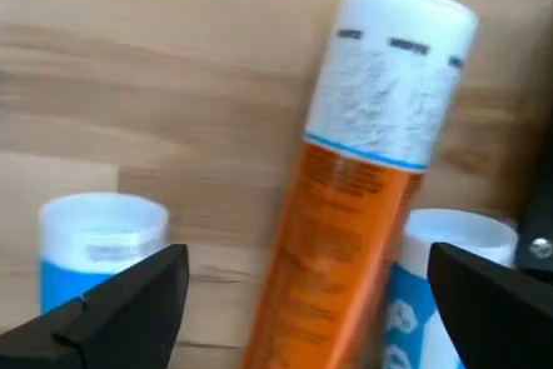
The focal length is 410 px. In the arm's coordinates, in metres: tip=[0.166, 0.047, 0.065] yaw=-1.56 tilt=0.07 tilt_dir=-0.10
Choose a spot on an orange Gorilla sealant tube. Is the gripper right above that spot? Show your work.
Orange Gorilla sealant tube: at (404, 31)
Where the gripper would land: (303, 210)
Offset right in the picture ≈ 0.030 m
Offset up in the picture ≈ 0.061 m
Picture right, in the arm's axes = (cos(yaw), sin(yaw)) = (cos(-1.56), sin(-1.56)) = (0.011, -1.000)
Picture up, in the arm's axes = (-sin(yaw), cos(yaw)) = (1.000, 0.011)
Move = offset right × picture right + offset up × picture up = 0.030 × (0.011, -1.000) + 0.061 × (1.000, 0.011) = (0.061, -0.029) m
New position = tip + move = (0.166, 0.047) + (0.061, -0.029) = (0.227, 0.018) m
Distance to move = √(0.061² + (-0.029)²) = 0.068 m
Lined up (within 0.02 m)? 0.068 ≥ 0.02, so no
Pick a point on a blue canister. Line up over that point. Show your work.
Blue canister: at (101, 228)
Where the gripper would land: (303, 210)
Offset right in the picture ≈ -0.074 m
Offset up in the picture ≈ -0.007 m
Picture right, in the arm's axes = (cos(yaw), sin(yaw)) = (cos(-1.56), sin(-1.56)) = (0.011, -1.000)
Picture up, in the arm's axes = (-sin(yaw), cos(yaw)) = (1.000, 0.011)
Move = offset right × picture right + offset up × picture up = -0.074 × (0.011, -1.000) + (-0.007) × (1.000, 0.011) = (-0.008, 0.074) m
New position = tip + move = (0.166, 0.047) + (-0.008, 0.074) = (0.158, 0.121) m
Distance to move = √((-0.008)² + 0.074²) = 0.074 m
Lined up to begin with (within 0.02 m)? 0.074 ≥ 0.02, so no
